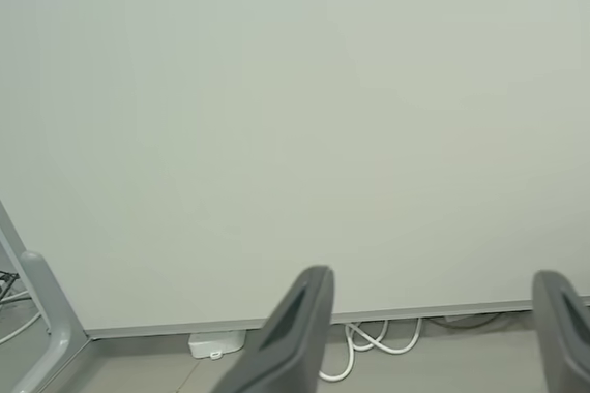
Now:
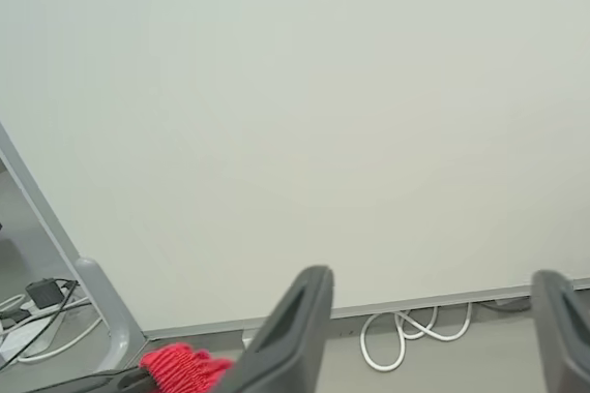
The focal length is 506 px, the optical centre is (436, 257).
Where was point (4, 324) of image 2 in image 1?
out of view
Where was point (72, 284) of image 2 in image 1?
[11, 277]
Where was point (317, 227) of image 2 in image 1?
[274, 235]
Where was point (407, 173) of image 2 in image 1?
[366, 189]
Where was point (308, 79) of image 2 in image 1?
[276, 91]
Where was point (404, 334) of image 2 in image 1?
[353, 345]
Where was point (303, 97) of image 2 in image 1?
[269, 108]
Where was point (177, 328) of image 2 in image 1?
[121, 328]
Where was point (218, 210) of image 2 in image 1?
[175, 212]
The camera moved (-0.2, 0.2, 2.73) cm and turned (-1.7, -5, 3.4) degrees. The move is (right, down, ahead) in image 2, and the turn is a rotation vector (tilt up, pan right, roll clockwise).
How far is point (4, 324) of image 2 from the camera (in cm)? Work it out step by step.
Same point in image 1: out of view, so can't triangulate
Depth ~ 114.0 cm
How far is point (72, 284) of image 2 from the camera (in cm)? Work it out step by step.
Same point in image 1: (11, 277)
Lens distortion: too large to triangulate
Depth ~ 123.4 cm
